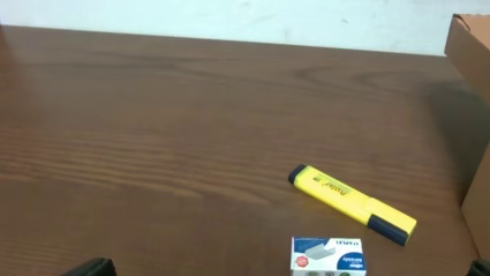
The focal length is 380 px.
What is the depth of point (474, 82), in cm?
32.3
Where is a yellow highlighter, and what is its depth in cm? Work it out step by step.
Location: (372, 214)
Edge pixels: (292, 173), (411, 233)
Size in the image = √((411 − 292)² + (233 − 173)²) = 133 px
Real size ≈ 11.4 cm
Depth = focal length × real size ÷ size in the image = 380 × 11.4 ÷ 133 = 32.6 cm
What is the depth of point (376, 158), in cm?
38.5
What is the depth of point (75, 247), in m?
0.287
